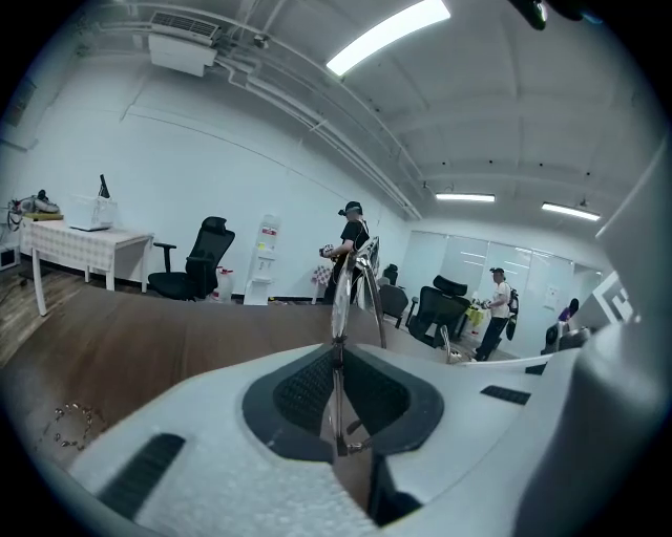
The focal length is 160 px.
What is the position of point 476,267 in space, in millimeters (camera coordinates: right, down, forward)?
(3270, 64, 2982)

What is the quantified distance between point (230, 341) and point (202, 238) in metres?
1.63

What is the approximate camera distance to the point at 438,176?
9.614 feet

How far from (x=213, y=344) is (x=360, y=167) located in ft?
10.22

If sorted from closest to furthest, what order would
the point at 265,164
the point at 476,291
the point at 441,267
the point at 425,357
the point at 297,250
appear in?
the point at 425,357 < the point at 265,164 < the point at 297,250 < the point at 476,291 < the point at 441,267

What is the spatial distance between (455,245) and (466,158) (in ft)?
6.68

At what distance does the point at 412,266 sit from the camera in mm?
4135

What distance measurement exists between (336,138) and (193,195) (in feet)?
6.93

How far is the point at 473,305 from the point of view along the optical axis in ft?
8.48

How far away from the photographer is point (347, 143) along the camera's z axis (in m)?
2.04

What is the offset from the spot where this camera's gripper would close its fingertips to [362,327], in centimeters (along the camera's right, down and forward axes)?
(11.1, 22.0, 54.8)

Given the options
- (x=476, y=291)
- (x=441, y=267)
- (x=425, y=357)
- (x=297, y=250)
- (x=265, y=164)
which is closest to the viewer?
(x=425, y=357)

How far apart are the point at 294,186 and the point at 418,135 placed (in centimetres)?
260.3

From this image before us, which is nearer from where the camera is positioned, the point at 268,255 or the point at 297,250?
the point at 268,255

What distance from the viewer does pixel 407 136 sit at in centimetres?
250.6

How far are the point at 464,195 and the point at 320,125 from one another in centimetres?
276.1

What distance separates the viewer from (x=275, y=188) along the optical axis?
6.848 ft

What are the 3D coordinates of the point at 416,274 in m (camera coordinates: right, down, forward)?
(2.184, 0.244, 4.013)

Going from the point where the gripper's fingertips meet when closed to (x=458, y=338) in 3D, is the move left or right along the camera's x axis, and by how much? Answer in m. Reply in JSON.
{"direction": "right", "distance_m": 2.575}

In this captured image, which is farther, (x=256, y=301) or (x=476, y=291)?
(x=476, y=291)

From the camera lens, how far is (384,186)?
9.826ft

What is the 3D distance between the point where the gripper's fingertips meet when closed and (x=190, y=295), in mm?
1547

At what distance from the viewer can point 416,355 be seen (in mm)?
512

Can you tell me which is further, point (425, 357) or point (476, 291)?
point (476, 291)

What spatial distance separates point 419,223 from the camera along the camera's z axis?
164.00 inches

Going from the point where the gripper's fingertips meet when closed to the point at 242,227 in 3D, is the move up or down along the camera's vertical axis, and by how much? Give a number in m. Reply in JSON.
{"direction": "up", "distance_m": 0.565}

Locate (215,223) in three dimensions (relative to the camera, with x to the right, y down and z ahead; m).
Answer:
(-1.219, -0.423, 1.366)
